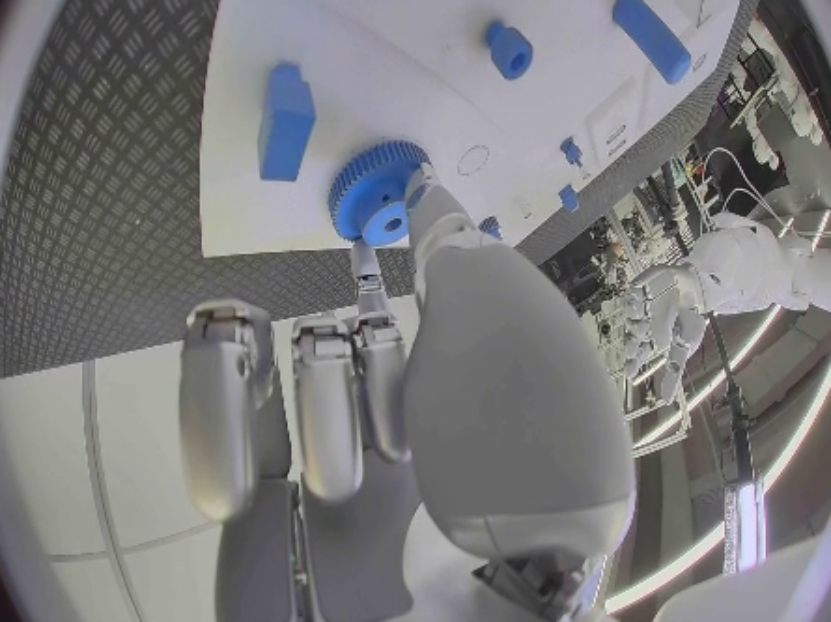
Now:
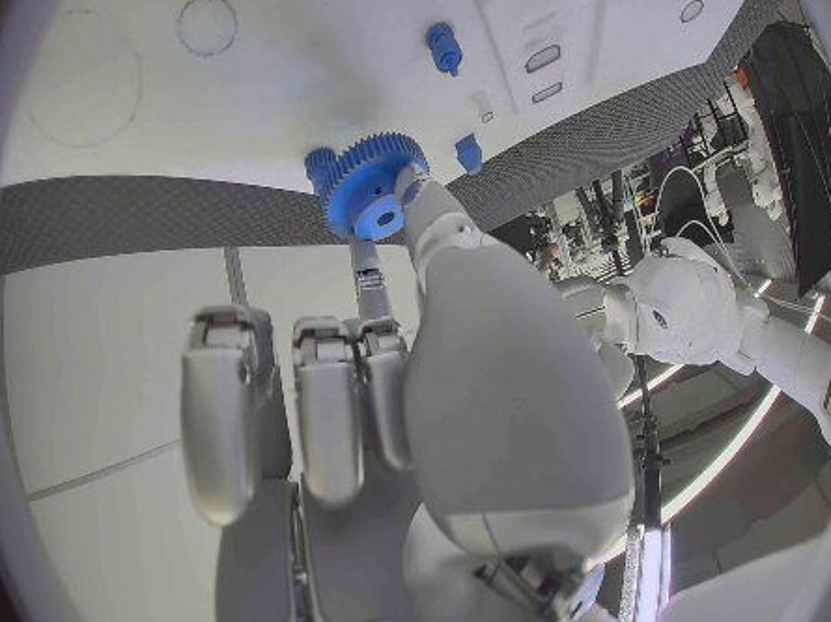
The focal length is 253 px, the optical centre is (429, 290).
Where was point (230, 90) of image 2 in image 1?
[463, 190]
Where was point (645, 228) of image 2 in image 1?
[702, 198]
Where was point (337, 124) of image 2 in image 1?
[503, 200]
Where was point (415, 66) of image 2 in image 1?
[551, 159]
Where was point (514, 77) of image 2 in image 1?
[599, 147]
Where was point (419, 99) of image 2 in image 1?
[547, 175]
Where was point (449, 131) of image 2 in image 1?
[557, 186]
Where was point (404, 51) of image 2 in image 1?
[548, 154]
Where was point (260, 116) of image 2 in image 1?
[468, 203]
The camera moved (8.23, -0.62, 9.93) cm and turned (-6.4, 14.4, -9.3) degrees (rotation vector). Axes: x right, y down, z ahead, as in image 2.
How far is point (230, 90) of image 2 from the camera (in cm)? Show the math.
Same point in image 1: (463, 190)
Lens distortion: too large to triangulate
Depth ≈ 8.1 cm
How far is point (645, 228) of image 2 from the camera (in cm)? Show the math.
Same point in image 1: (702, 198)
Lens distortion: too large to triangulate
Depth ≈ 323.8 cm
